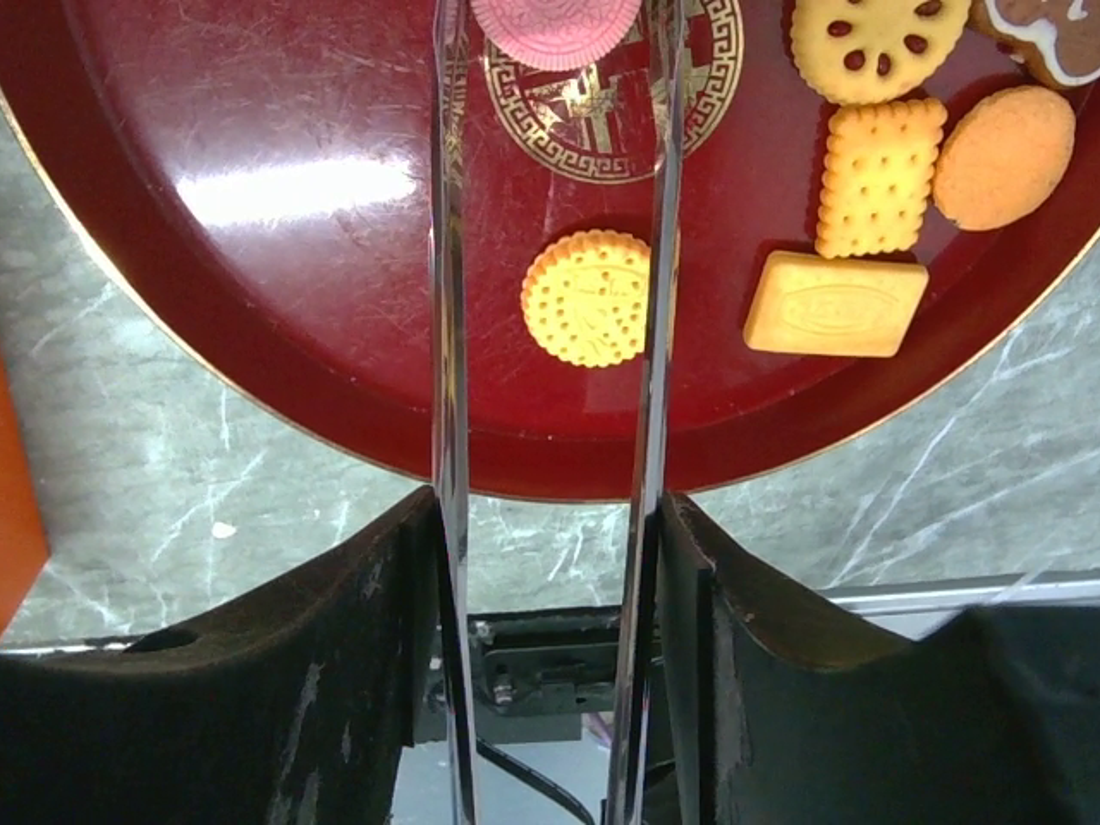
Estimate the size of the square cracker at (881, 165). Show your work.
Physical size ≈ 4.5 cm
Edges: (873, 253), (888, 102)
Size in the image = √((888 − 873)² + (253 − 102)²) = 152 px
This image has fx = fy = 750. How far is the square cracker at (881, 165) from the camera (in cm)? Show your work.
Distance = focal length × physical size ÷ size in the image = 750 × 4.5 ÷ 152 = 22.2 cm
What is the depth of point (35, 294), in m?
0.24
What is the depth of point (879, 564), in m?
0.36
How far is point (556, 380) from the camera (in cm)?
27.3
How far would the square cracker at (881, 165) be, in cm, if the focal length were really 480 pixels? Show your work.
Distance = focal length × physical size ÷ size in the image = 480 × 4.5 ÷ 152 = 14.2 cm
